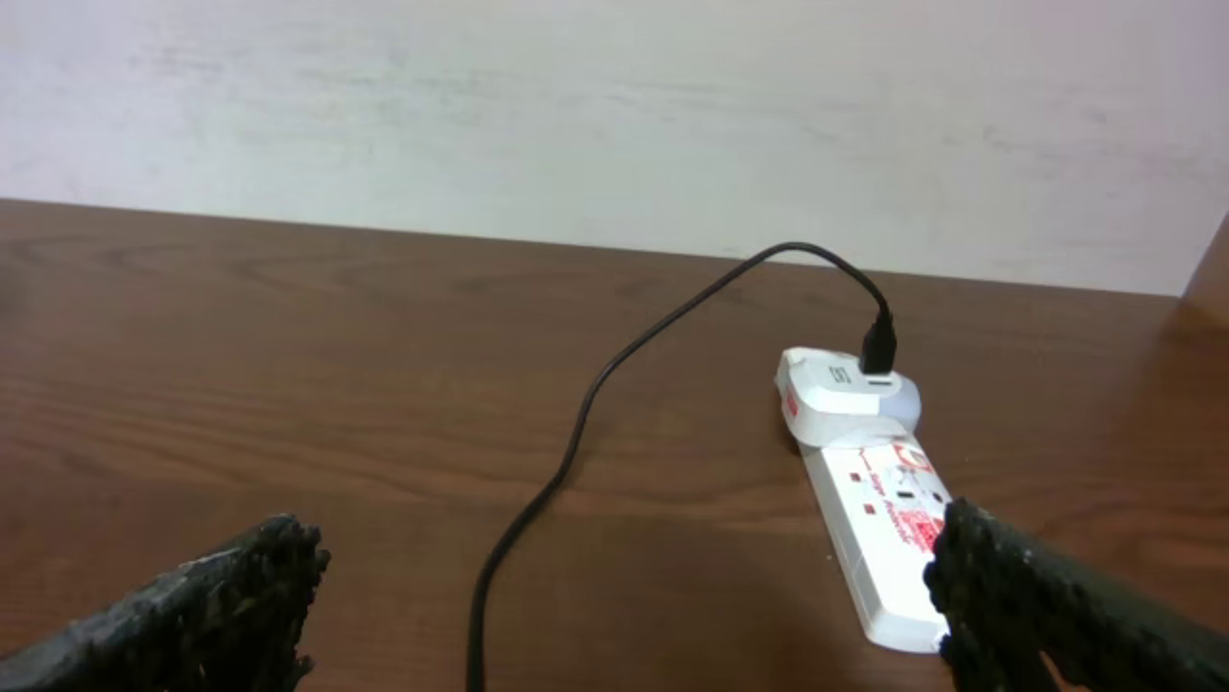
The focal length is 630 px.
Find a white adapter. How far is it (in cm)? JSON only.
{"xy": [851, 412], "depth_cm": 32.4}
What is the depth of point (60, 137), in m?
0.580
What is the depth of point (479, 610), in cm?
26.7
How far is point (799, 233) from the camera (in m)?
0.603
